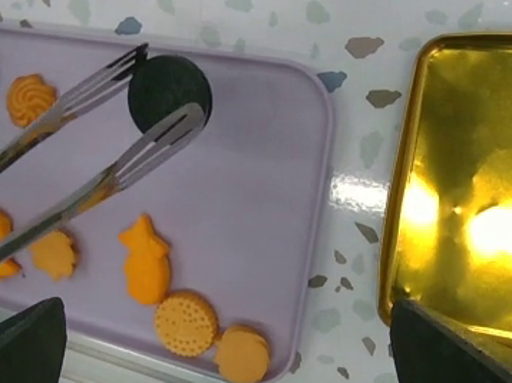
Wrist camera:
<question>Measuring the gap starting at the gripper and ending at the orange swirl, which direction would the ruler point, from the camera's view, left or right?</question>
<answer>Left</answer>
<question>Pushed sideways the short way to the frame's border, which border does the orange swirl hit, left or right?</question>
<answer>Left</answer>
